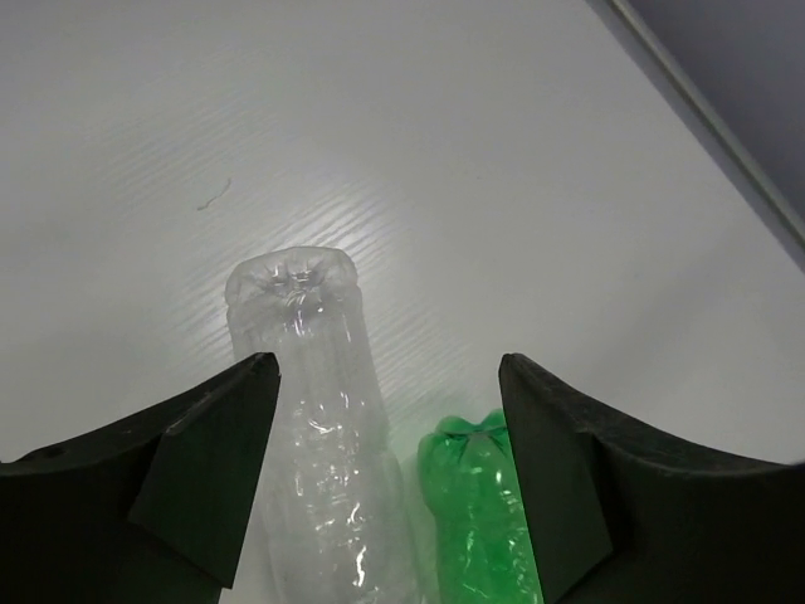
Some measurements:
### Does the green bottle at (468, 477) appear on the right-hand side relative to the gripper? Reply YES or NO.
YES

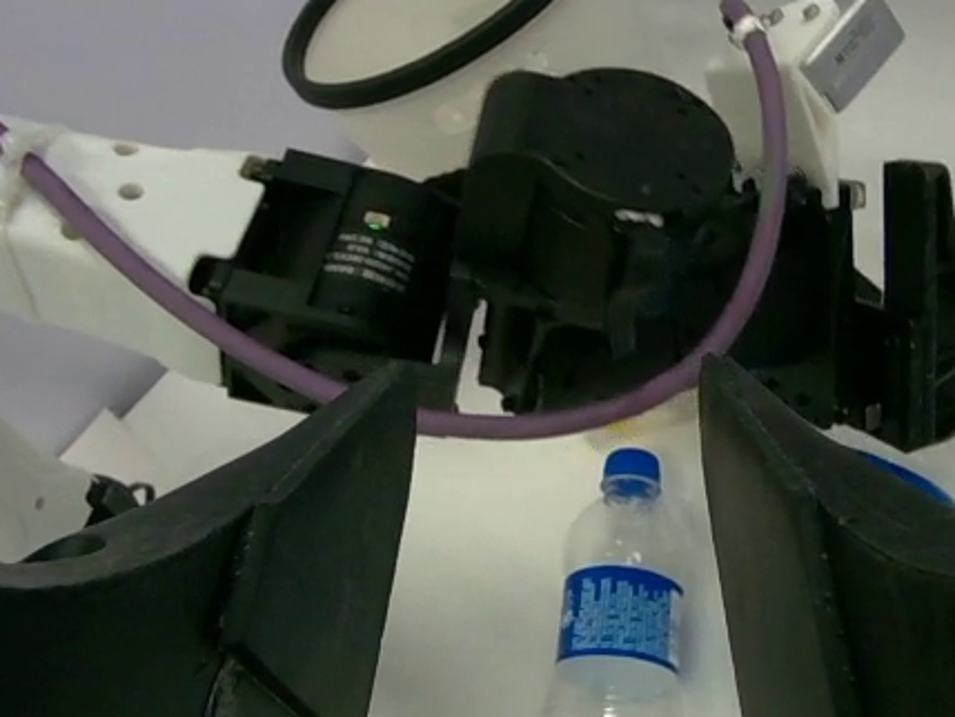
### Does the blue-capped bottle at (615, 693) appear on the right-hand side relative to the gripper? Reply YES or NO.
YES

